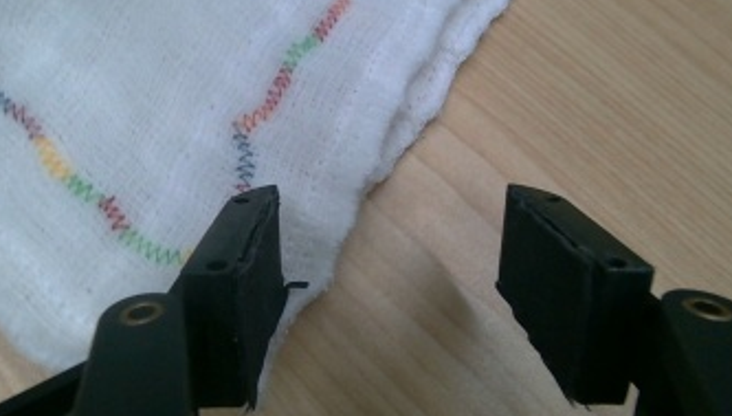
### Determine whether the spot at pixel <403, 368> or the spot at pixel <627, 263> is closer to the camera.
spot at pixel <627, 263>

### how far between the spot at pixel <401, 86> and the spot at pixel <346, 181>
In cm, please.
3.2

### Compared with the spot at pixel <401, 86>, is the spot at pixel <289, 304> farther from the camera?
no

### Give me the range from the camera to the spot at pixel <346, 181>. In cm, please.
12.1

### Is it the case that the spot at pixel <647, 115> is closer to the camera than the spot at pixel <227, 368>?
no

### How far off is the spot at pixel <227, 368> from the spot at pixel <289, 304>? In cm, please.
4.0

